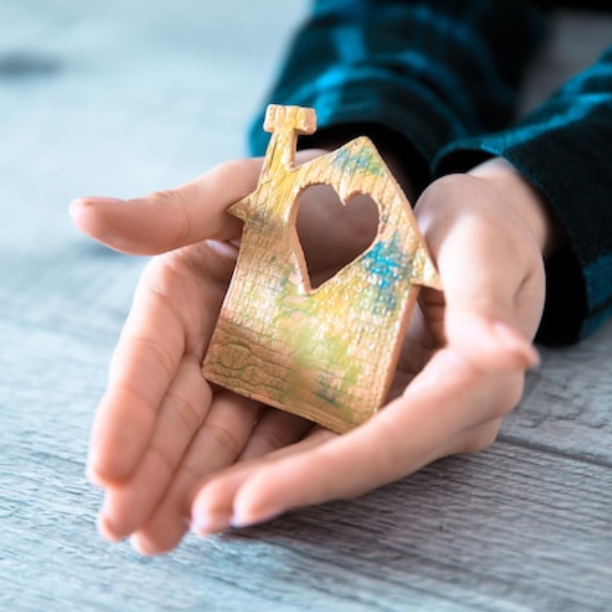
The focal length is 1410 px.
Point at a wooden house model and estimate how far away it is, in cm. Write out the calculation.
Location: (329, 317)
Endpoints: (308, 417), (311, 109)
Span in the image = √((311 - 308)² + (417 - 109)²) = 308 px
Actual span ≈ 7.8 cm
Depth = focal length × actual span / span in the image = 1410 × 7.8 / 308 = 35.7 cm
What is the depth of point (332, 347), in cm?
35.3
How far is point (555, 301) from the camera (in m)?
0.411
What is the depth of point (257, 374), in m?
0.361
